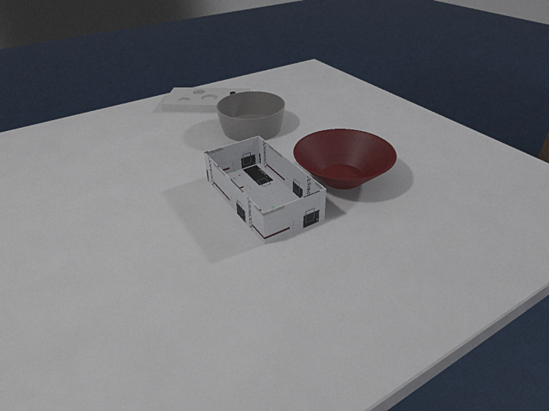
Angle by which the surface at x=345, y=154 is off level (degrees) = 46
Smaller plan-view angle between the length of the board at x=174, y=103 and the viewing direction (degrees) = 83
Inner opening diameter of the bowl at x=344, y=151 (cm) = 14
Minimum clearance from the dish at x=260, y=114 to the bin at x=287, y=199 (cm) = 6
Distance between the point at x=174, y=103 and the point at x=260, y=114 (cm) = 18
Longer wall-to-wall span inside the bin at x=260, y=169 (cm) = 17
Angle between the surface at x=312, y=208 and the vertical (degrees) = 0
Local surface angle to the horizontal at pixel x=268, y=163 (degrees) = 90
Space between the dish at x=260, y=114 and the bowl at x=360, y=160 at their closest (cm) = 9
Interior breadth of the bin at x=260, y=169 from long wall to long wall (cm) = 9
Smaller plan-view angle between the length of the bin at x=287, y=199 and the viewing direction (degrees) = 30
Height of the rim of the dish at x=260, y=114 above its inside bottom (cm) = 4
